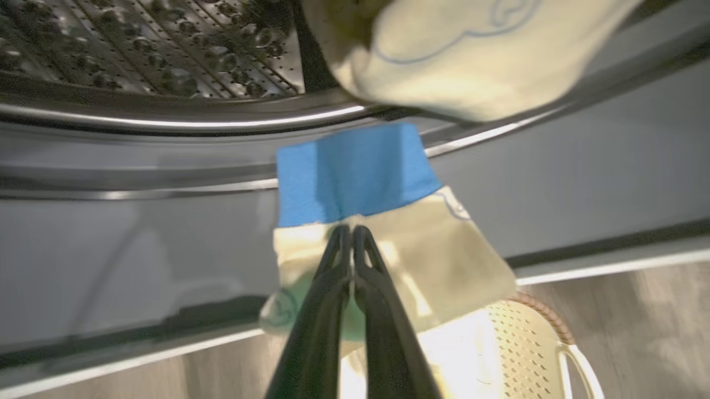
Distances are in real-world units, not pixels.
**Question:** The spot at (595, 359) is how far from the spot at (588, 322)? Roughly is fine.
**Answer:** Roughly 5cm

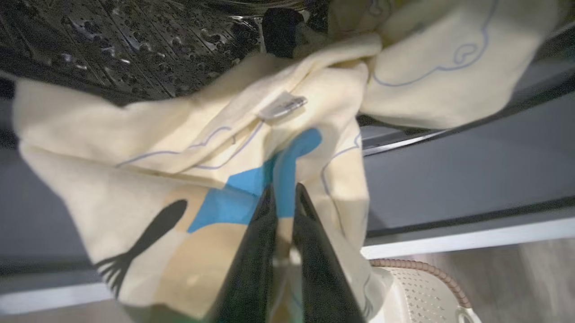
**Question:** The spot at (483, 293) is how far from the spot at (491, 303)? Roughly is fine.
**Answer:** Roughly 2cm

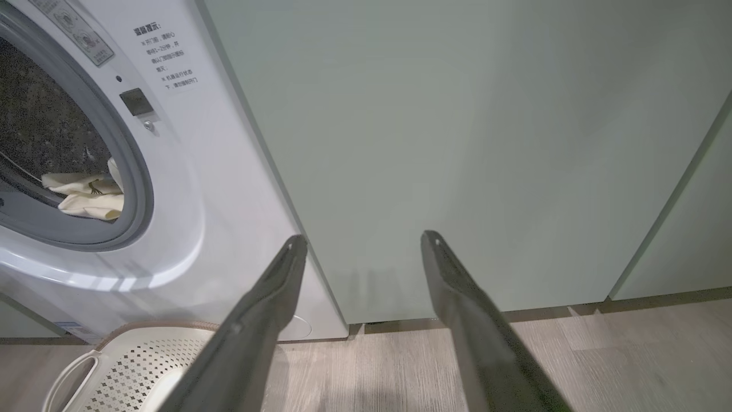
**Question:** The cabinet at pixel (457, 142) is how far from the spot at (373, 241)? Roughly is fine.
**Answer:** Roughly 15cm

